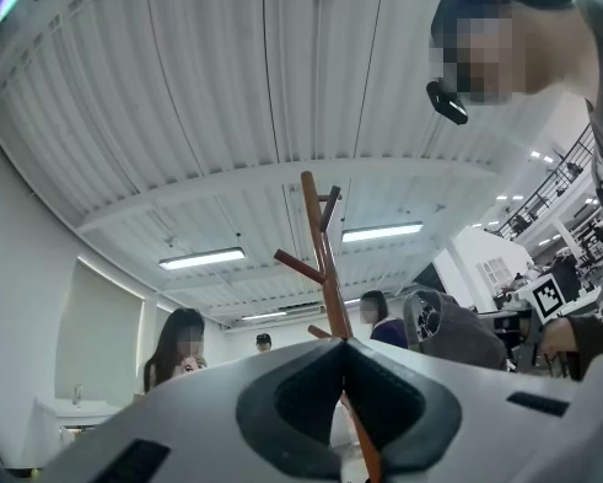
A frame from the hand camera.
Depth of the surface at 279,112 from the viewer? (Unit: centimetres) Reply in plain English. Seen from the camera, the surface at 279,112 lies at a depth of 130.5 centimetres.
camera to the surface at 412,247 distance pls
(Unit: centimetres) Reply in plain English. Seen from the camera, the surface at 412,247 lies at a depth of 324.4 centimetres.
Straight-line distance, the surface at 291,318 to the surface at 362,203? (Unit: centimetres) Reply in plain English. As the crow flies, the surface at 291,318 to the surface at 362,203 is 364.9 centimetres.
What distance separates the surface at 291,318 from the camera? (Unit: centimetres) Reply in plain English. From where the picture was taken, the surface at 291,318 is about 465.9 centimetres away.
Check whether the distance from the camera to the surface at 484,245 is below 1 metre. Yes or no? No
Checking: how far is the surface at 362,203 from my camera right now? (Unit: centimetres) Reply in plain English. From where the picture was taken, the surface at 362,203 is about 222.9 centimetres away.
